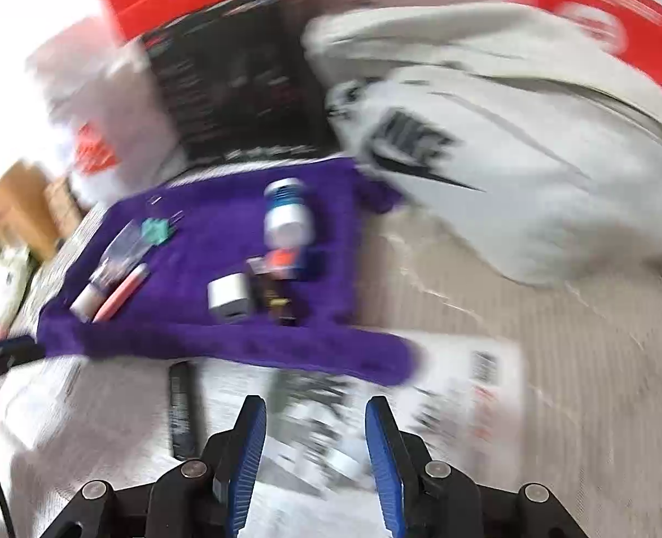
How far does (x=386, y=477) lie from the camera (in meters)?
0.08

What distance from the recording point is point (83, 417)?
0.725ft

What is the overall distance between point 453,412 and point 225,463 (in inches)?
6.14

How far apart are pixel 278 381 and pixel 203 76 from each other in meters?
0.38

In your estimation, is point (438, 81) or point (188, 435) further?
point (438, 81)

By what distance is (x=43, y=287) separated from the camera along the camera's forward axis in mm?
379

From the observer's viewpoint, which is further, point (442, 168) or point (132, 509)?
point (442, 168)

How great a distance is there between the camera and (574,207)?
17.4 cm

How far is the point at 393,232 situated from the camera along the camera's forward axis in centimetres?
30.8

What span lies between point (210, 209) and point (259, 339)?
224 millimetres

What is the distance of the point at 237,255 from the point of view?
314 mm

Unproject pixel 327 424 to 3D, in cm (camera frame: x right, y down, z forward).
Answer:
(-0.2, 9.8, 19.7)

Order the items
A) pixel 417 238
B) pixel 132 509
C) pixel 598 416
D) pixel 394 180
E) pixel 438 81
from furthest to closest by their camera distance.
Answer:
1. pixel 394 180
2. pixel 417 238
3. pixel 438 81
4. pixel 598 416
5. pixel 132 509

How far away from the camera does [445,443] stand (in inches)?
6.79

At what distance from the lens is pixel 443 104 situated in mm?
239

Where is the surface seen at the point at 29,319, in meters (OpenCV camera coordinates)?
(-0.433, 0.052, 0.337)

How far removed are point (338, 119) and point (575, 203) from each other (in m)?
0.28

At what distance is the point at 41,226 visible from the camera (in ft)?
2.32

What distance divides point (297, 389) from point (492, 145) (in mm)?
219

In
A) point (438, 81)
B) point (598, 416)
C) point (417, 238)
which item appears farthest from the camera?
point (417, 238)

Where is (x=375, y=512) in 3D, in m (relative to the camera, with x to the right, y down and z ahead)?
(0.027, 0.136, 0.154)

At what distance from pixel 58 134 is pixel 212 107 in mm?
268
